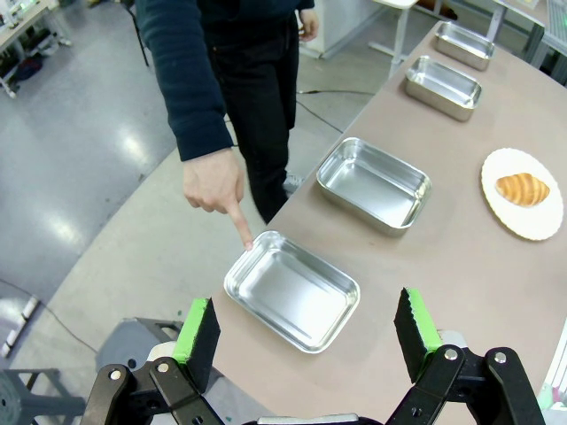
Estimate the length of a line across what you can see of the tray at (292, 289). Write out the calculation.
Physical span ≈ 12.9 cm
Edges: (267, 324), (315, 256)
Apparent span = √((315 - 267)² + (324 - 256)²) = 83 px
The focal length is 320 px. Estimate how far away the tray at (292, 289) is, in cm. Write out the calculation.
Distance from the camera = focal length · physical span / apparent span = 320 · 12.9 / 83 = 49.7 cm
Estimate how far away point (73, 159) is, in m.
1.934
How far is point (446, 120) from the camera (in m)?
0.654
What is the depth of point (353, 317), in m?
0.486
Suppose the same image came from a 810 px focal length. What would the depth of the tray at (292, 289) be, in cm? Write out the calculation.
Distance from the camera = focal length · physical span / apparent span = 810 · 12.9 / 83 = 125.9 cm
